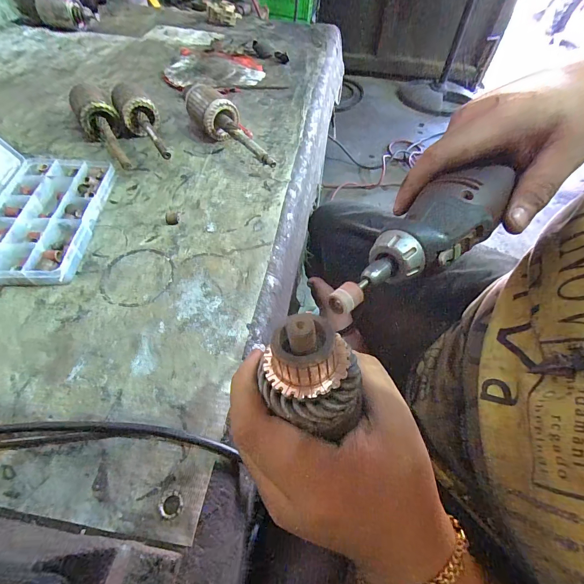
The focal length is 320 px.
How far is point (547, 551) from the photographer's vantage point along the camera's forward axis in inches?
6.24

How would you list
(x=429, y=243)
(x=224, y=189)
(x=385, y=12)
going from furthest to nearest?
(x=385, y=12) > (x=224, y=189) > (x=429, y=243)

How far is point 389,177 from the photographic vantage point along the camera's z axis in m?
1.320

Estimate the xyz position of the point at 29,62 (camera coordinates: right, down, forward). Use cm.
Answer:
(-47.4, -41.4, 56.9)

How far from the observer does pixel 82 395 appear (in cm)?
23.6

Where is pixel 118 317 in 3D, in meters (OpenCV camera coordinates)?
(-0.153, 0.023, 0.277)

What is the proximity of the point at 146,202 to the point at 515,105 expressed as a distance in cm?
35.2

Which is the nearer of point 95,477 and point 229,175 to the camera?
point 95,477

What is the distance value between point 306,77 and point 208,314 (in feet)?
1.746

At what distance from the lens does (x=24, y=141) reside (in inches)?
16.53

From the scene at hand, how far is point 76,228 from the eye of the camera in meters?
0.323

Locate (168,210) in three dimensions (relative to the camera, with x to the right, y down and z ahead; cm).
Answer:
(-14.2, -9.3, 36.2)

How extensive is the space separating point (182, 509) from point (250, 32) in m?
0.916

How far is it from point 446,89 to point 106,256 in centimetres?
204.1

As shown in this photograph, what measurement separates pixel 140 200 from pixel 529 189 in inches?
14.62

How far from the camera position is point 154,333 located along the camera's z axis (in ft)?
0.887

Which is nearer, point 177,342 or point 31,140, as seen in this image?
point 177,342

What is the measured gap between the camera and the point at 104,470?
209 mm

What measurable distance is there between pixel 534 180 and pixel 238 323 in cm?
22.9

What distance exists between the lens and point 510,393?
213mm

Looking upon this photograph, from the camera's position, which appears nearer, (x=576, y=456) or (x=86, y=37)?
(x=576, y=456)

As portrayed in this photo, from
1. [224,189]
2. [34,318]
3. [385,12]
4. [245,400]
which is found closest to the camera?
[245,400]

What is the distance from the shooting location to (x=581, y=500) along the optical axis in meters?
0.142
